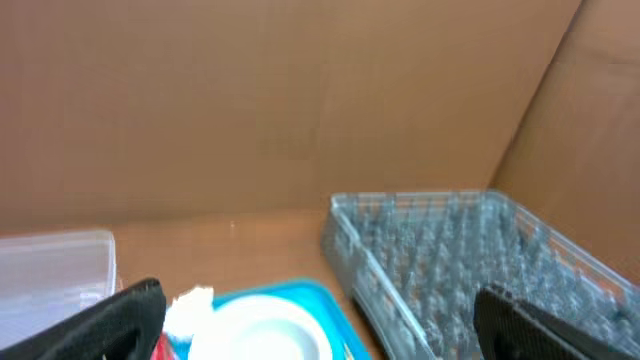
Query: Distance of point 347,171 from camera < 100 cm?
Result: yep
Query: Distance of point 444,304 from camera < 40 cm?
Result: nope
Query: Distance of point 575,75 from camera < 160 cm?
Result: yep
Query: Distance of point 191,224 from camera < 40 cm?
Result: nope
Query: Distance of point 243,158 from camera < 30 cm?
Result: nope
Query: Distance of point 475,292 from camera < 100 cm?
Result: yep
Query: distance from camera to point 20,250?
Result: 40.7 cm
